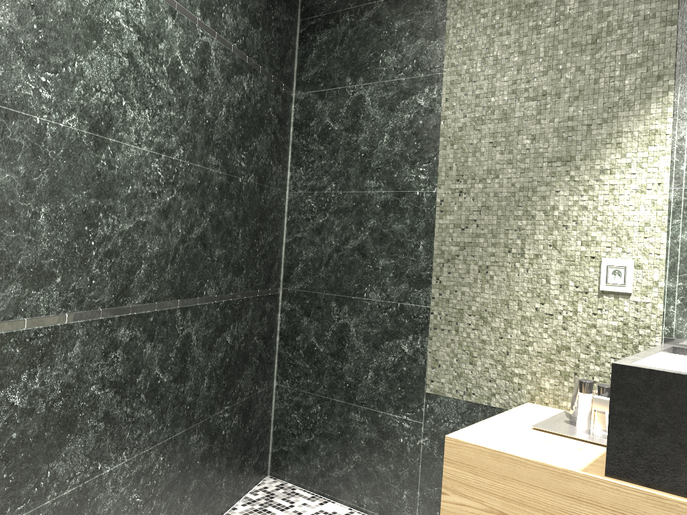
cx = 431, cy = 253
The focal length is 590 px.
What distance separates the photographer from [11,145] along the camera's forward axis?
1.51 m

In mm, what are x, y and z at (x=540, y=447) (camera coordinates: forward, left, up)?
(1881, -349, -624)

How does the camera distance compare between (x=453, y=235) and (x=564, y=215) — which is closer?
(x=564, y=215)

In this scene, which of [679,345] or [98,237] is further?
[679,345]

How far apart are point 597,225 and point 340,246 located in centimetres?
139

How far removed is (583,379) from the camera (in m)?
2.15

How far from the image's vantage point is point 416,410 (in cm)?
279

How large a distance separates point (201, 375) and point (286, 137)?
141 cm

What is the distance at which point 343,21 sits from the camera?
3163 millimetres

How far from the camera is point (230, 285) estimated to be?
2751mm

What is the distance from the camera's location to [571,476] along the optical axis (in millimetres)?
1693

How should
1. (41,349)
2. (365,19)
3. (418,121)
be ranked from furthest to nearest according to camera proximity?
(365,19) > (418,121) > (41,349)

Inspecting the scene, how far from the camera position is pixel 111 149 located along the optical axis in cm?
189

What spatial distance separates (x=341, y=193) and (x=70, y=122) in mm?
1527

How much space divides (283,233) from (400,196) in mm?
838

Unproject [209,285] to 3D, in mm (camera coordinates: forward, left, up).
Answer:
(2559, 968, -144)

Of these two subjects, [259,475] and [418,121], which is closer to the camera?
[418,121]

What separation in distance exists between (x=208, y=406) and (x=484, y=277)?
136 cm

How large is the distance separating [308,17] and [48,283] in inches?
87.2

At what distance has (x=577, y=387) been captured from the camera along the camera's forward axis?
222 cm

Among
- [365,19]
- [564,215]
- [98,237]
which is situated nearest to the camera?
[98,237]

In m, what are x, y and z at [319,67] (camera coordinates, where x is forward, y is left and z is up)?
(3.25, 0.62, 1.03)

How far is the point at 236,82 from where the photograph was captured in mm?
2682
